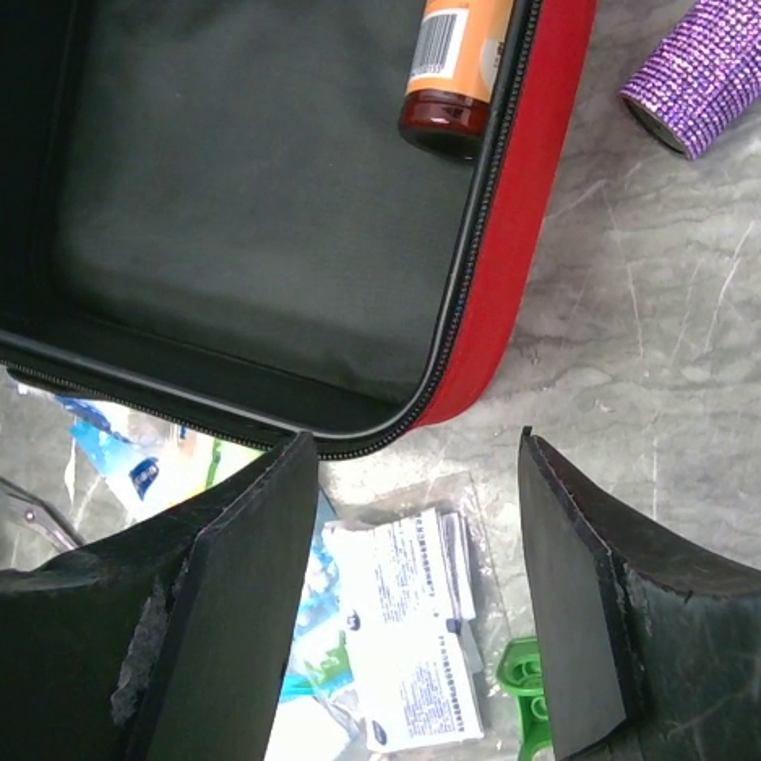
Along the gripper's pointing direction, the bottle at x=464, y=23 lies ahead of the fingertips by 13.8 centimetres.
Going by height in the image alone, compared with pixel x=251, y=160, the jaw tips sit lower.
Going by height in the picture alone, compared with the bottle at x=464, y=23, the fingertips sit lower.
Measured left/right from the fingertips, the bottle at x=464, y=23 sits 1.2 centimetres to the right.
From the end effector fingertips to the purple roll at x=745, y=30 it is 16.9 centimetres.
